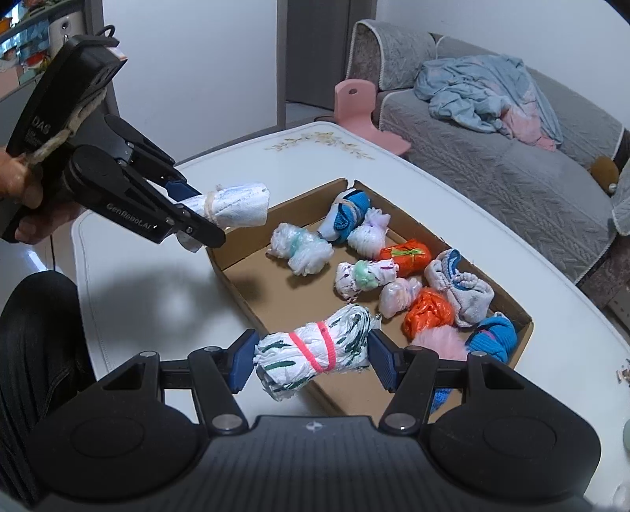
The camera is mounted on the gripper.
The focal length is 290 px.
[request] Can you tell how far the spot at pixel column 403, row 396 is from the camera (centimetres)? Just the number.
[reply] 6.7
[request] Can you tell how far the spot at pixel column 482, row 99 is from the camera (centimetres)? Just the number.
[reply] 78.0
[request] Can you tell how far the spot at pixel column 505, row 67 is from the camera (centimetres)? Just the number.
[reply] 79.2
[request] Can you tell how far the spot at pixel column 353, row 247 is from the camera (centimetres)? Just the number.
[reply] 30.7
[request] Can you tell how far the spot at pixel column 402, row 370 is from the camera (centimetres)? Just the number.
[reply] 9.3
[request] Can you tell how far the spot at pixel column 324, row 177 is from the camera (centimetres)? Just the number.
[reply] 42.9
